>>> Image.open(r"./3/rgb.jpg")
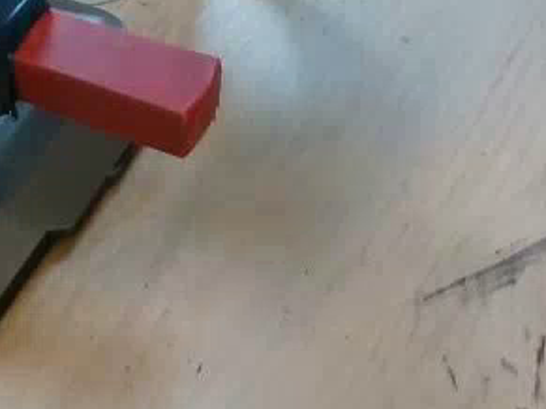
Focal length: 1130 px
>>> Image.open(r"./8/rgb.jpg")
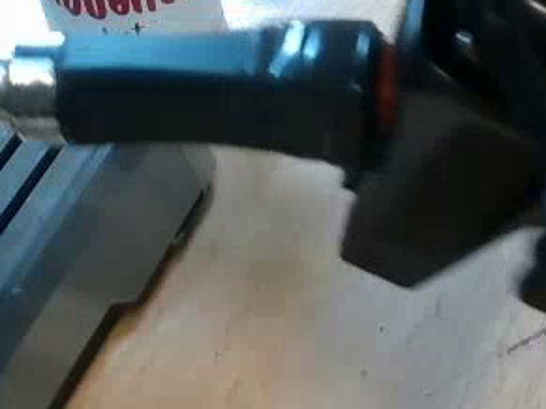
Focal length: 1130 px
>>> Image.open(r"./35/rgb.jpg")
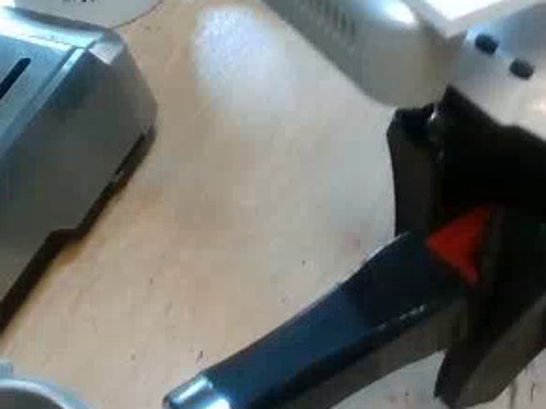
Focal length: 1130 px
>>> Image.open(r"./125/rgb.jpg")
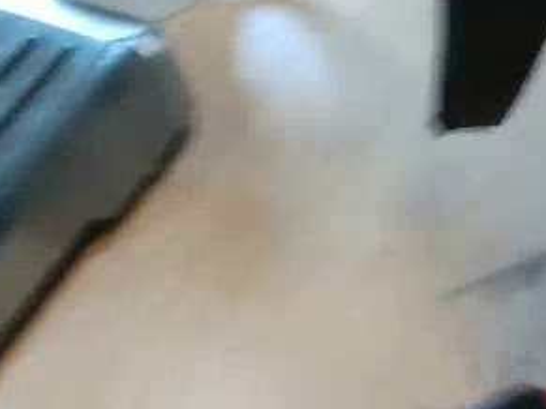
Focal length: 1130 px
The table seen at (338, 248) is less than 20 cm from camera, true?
no
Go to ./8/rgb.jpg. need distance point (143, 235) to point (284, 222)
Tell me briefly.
Measured in 3D, the distance from point (143, 235) to point (284, 222) is 6.3 cm.
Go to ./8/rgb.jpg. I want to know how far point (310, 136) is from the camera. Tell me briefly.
Along the camera's viewing axis, point (310, 136) is 24.4 cm out.
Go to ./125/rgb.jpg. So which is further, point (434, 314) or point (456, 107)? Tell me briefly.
Depth comparison of point (434, 314) and point (456, 107): the farther is point (434, 314).
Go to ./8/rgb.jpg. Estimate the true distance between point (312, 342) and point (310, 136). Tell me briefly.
The Euclidean distance from point (312, 342) to point (310, 136) measures 16.6 cm.
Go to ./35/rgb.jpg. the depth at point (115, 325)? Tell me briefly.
The depth of point (115, 325) is 41.6 cm.
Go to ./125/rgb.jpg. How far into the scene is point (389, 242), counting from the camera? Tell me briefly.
Point (389, 242) sits 44.1 cm from the camera.
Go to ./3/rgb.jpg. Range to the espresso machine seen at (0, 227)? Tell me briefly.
The espresso machine seen at (0, 227) has a depth from the camera of 37.1 cm.
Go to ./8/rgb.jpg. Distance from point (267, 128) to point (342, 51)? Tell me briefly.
The distance separating point (342, 51) and point (267, 128) is roughly 2.3 cm.
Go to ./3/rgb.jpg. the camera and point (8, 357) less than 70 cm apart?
yes
